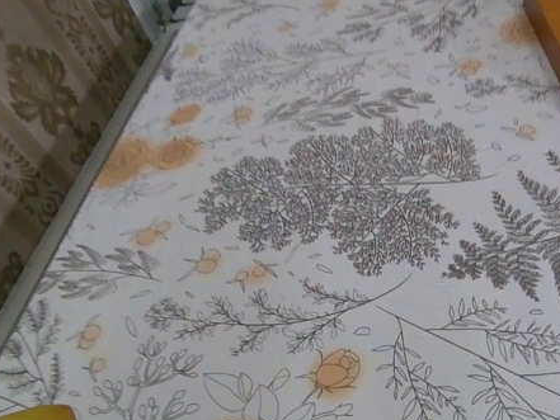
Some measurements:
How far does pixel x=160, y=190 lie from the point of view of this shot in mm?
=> Approx. 311 millimeters.
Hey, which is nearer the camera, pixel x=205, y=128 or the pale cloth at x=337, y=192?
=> The pale cloth at x=337, y=192.
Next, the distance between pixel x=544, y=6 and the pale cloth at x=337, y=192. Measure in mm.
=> Approx. 170 millimeters.
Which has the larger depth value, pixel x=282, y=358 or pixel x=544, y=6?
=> Pixel x=544, y=6.
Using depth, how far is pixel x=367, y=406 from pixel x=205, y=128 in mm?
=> Approx. 216 millimeters.
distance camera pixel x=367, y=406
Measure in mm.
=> Approx. 189 millimeters.
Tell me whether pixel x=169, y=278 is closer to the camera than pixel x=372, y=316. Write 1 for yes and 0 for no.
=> 0
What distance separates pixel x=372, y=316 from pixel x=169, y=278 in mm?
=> Approx. 111 millimeters.
